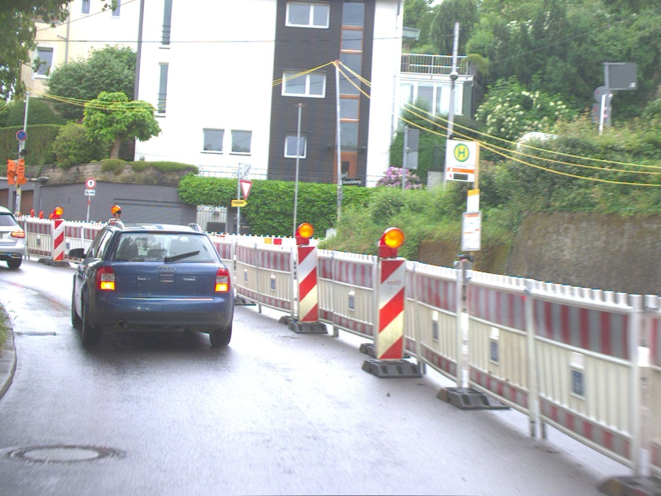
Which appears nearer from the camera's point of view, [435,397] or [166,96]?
[435,397]

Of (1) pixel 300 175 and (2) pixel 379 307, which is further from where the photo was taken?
(1) pixel 300 175

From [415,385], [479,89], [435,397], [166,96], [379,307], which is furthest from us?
[479,89]

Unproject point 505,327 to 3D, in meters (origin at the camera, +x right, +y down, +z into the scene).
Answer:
(1.36, 0.61, 10.94)

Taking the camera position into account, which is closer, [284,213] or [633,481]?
[633,481]

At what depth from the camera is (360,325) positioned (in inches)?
689

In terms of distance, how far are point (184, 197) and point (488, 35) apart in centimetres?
2031

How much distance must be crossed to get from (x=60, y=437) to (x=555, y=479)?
11.0 ft

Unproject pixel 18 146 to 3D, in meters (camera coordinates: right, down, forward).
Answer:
(-13.47, -4.38, 61.37)

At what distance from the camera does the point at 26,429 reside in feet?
32.2

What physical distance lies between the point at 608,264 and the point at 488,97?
34.1m

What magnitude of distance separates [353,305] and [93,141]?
3940 centimetres

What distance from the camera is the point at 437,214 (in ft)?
118

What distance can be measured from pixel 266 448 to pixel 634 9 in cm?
5303

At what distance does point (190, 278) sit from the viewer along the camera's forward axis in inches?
606

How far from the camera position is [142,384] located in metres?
12.6

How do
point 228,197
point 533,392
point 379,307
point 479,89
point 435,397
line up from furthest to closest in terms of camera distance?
point 479,89
point 228,197
point 379,307
point 435,397
point 533,392

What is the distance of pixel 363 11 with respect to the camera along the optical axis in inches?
2321

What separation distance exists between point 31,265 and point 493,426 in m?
23.5

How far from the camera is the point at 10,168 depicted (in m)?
61.7

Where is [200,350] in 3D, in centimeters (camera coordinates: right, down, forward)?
(-145, 114, 1585)

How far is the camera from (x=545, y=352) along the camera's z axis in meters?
9.90

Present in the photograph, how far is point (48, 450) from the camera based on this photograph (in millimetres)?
9084
